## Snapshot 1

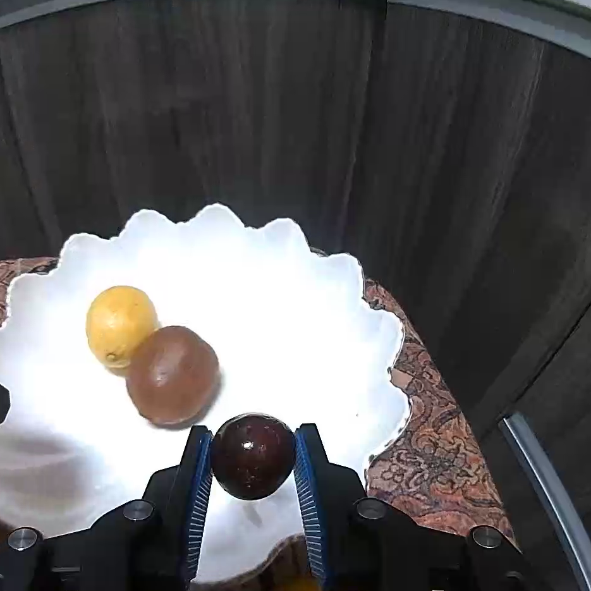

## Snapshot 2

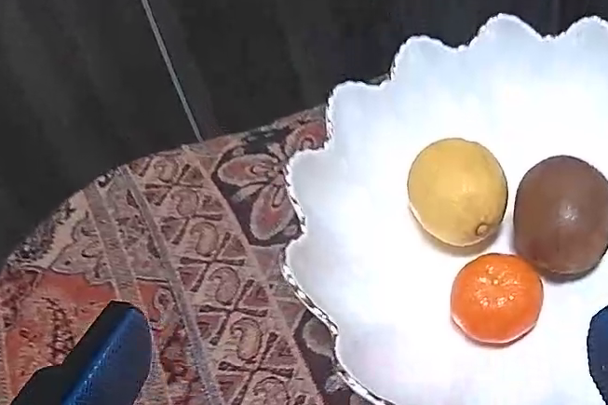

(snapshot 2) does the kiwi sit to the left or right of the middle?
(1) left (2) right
2
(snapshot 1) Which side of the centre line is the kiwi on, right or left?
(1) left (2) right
1
